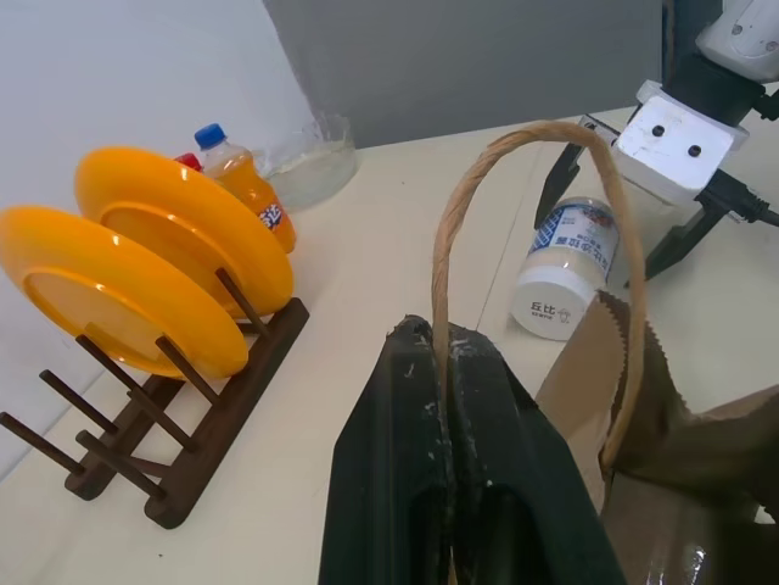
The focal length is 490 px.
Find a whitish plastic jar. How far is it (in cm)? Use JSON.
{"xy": [566, 267], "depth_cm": 30.7}
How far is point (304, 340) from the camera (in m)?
0.44
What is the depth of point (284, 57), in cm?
79.1
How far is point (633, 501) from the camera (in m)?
0.23
